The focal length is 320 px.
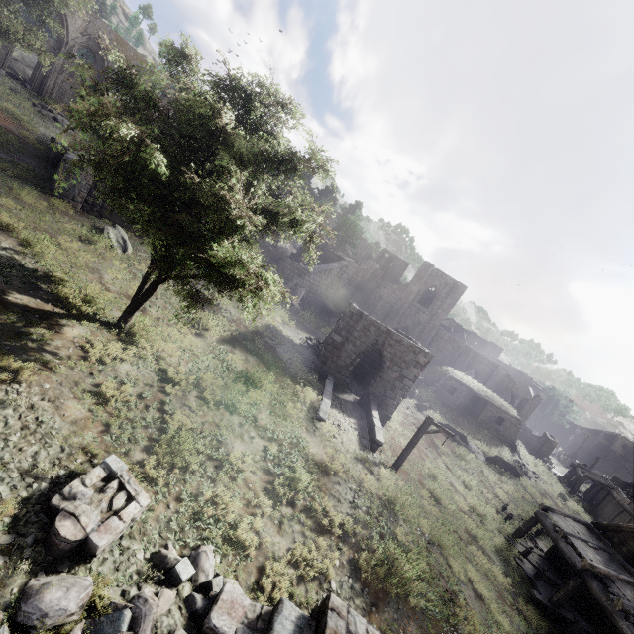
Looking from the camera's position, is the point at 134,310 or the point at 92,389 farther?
the point at 134,310

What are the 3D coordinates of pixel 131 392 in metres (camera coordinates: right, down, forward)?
(-5.66, 2.31, 9.66)

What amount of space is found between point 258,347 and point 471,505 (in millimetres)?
15749

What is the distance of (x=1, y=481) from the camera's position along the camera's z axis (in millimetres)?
5961

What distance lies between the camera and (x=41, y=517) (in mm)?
5863

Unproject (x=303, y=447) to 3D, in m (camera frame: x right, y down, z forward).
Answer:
(-0.52, 5.06, 12.31)

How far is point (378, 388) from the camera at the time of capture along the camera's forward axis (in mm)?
20141

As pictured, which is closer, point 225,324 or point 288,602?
point 288,602

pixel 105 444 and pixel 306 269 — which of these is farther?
pixel 306 269

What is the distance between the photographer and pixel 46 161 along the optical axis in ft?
65.2

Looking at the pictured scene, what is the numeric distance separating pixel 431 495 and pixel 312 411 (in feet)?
27.7

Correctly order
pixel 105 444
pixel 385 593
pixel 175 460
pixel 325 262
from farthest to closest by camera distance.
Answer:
1. pixel 325 262
2. pixel 385 593
3. pixel 175 460
4. pixel 105 444

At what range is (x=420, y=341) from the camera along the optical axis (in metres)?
39.7

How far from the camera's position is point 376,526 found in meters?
11.0

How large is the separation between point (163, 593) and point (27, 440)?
169 inches

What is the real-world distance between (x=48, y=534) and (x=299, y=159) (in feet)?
33.9

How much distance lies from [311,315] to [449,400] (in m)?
16.5

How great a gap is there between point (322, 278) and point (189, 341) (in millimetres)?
22253

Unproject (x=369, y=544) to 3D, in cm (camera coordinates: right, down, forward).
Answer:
(169, 739, 1030)

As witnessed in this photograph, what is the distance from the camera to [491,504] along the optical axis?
1917 centimetres

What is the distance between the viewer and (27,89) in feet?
98.9

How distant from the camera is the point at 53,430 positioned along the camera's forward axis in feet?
23.9

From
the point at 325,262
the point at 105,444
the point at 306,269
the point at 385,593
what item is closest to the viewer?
the point at 105,444
